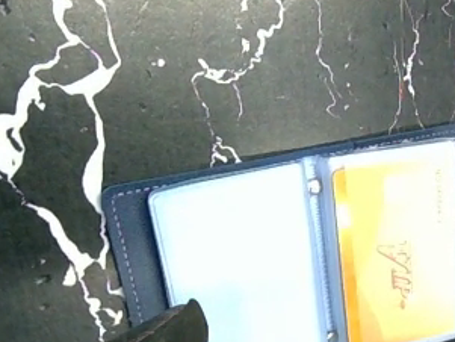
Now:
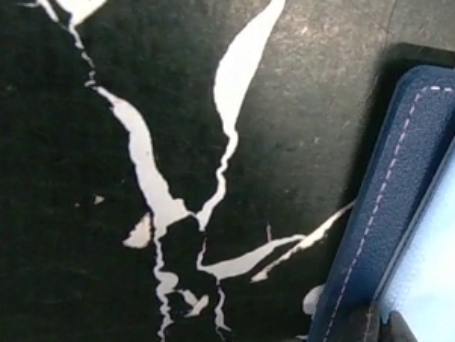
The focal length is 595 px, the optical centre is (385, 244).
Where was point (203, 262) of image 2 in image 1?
[110, 288]
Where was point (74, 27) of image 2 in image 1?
[10, 179]
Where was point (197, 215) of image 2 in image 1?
[98, 261]
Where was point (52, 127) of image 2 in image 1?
[10, 228]
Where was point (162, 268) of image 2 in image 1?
[88, 296]
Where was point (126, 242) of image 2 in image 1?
[63, 283]
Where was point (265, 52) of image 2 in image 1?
[103, 167]
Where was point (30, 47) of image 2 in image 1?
out of view
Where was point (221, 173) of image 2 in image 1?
[103, 234]
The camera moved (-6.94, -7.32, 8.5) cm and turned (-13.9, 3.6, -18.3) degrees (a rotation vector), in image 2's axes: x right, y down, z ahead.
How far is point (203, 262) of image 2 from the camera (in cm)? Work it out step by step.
In image 1: (110, 288)
Lens distortion: small
Corrected for the turn = (110, 288) rotated by (13.9, -3.6, 18.3) degrees = (78, 43)
Shift in y = 43 - 262 = -219 px
Pixels from centre = 43 - 244 = -201 px
Depth = (focal length * move down - pixels from centre * move ahead) / shift = (595 * (-7.32) - (-201) * 8.5) / (-219) = (-4355.4 - (-1708.5)) / (-219) = -2646.9 / (-219) = 12.1 cm
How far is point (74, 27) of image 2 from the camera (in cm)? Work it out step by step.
In image 1: (10, 179)
Lens distortion: too large to triangulate
Depth ≈ 8.5 cm
